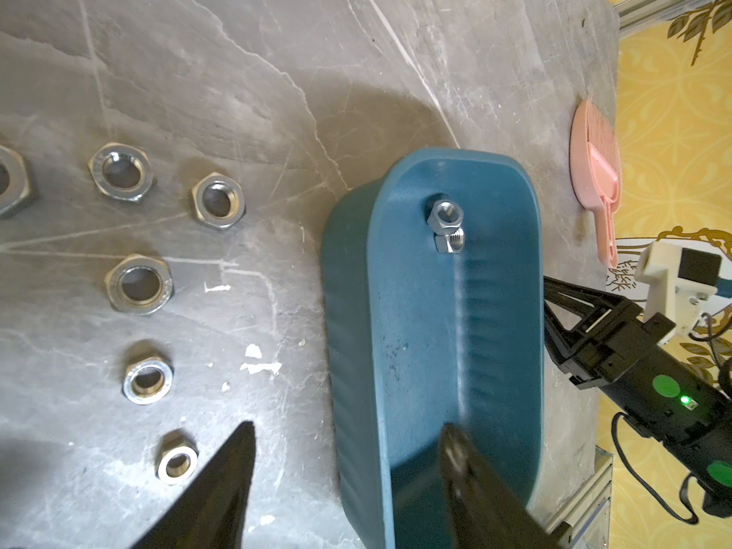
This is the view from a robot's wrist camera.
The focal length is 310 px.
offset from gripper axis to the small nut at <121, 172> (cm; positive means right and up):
[-9.7, +6.2]
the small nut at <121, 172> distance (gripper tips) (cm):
13.7
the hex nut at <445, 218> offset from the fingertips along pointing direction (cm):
16.9
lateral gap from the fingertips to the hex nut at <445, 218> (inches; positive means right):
+3.2
